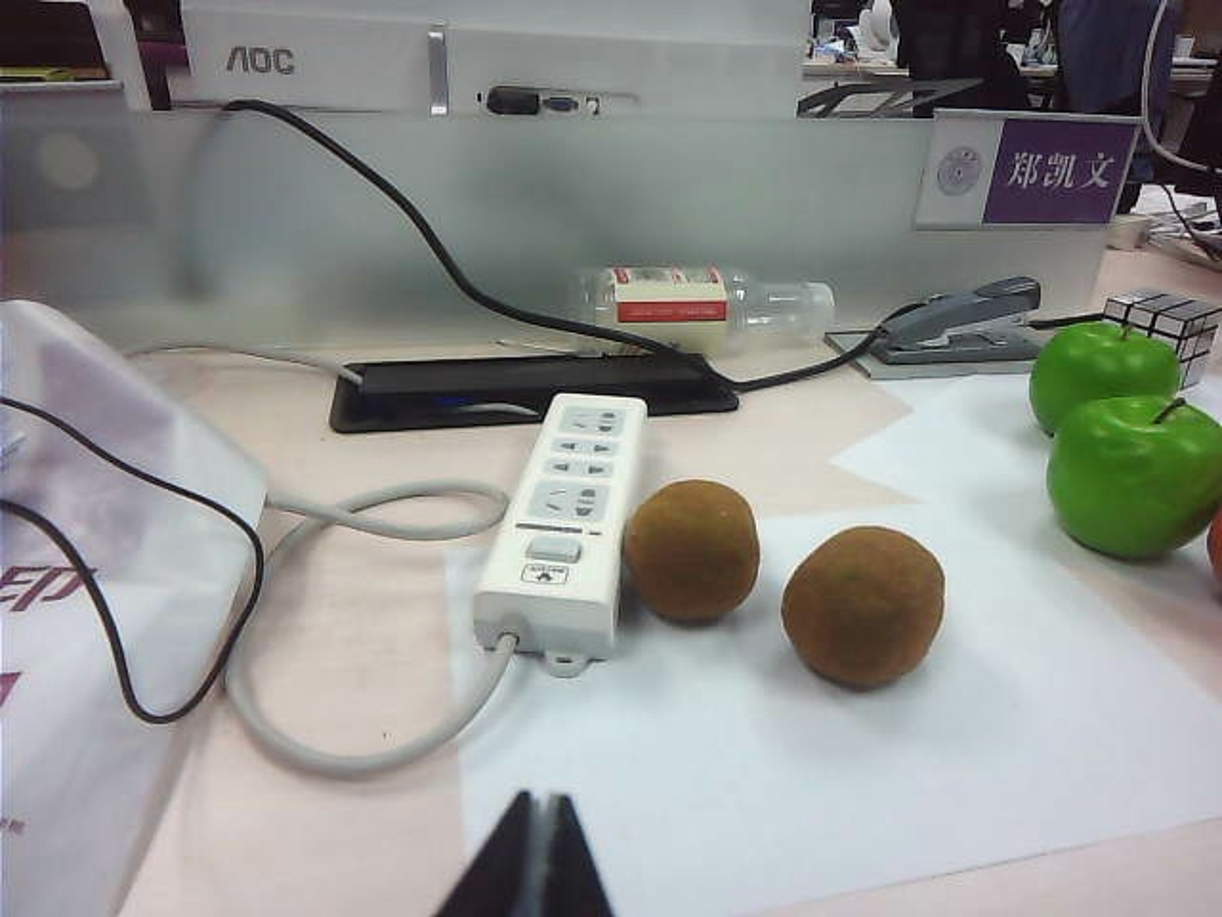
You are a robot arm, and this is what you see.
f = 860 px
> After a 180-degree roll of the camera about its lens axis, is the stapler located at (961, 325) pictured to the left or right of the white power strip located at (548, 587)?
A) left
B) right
A
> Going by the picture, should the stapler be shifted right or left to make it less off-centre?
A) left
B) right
A
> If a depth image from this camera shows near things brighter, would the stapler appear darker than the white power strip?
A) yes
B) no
A
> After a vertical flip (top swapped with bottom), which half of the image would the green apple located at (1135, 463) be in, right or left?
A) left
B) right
B
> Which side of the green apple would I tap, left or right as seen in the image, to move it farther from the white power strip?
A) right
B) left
B
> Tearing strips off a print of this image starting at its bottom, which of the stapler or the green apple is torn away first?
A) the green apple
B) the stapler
A
